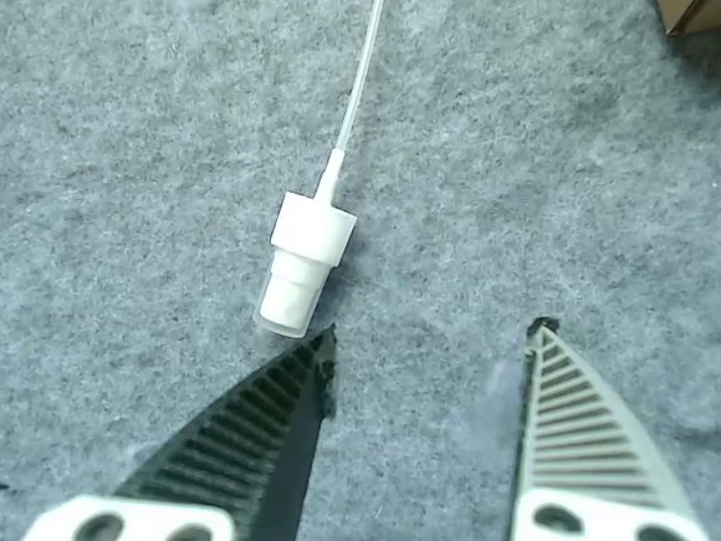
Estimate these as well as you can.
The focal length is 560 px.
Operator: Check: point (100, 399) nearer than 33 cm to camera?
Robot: yes
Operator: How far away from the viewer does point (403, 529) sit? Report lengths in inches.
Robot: 6.6
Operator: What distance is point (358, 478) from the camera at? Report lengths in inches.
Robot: 6.8
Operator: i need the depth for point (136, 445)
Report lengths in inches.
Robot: 7.2
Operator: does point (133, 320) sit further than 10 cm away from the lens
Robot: yes
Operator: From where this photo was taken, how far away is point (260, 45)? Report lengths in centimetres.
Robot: 19.0
